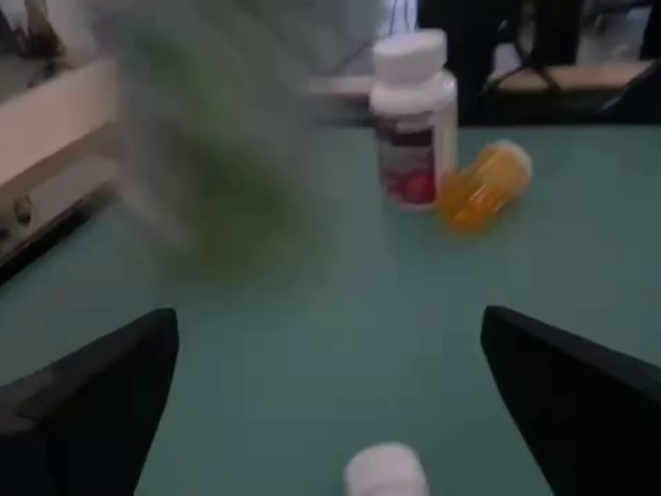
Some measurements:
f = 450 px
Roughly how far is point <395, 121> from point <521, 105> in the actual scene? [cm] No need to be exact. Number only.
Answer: 19
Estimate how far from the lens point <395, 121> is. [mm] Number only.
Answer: 340
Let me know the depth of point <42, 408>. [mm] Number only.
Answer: 57
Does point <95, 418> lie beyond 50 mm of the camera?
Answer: yes
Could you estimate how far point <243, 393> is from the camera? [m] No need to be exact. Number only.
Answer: 0.28
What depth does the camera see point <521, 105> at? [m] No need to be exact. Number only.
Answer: 0.46
